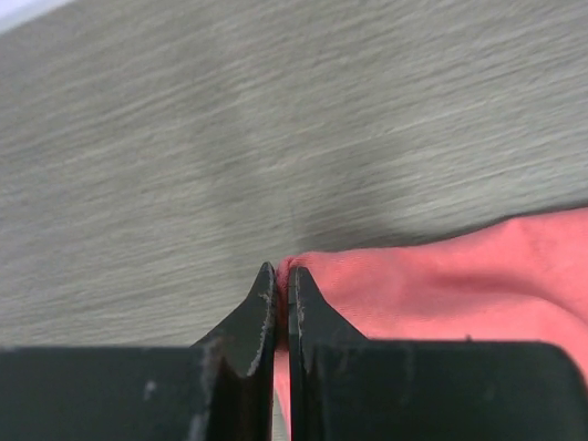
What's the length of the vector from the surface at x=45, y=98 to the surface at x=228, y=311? 15.8 centimeters
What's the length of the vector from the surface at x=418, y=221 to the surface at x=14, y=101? 23.3 centimeters
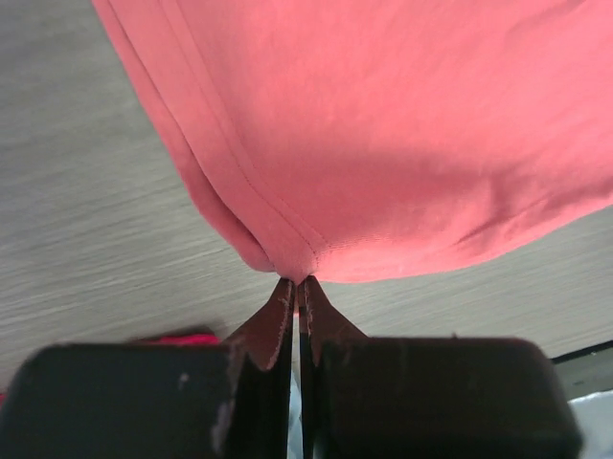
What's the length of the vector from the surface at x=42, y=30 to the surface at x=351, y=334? 15.0 centimeters
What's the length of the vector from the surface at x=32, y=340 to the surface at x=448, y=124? 26.7 centimeters
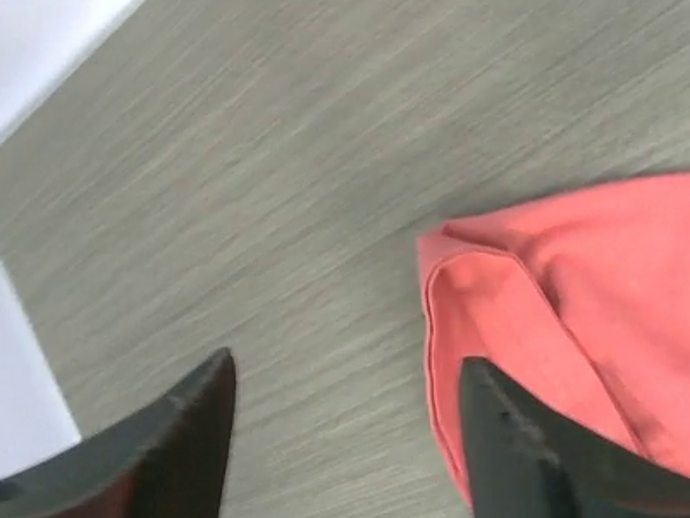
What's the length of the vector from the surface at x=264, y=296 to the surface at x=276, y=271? 1.7 centimeters
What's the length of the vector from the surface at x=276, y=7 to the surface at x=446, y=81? 10.1 centimeters
